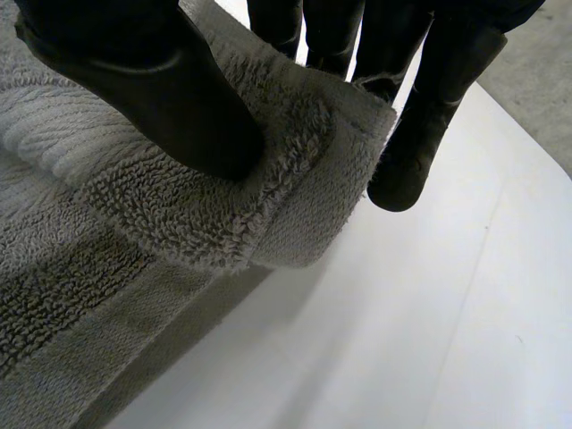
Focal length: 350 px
range offset pixel (x=548, y=110) behind pixel (x=481, y=142) ... 3 inches
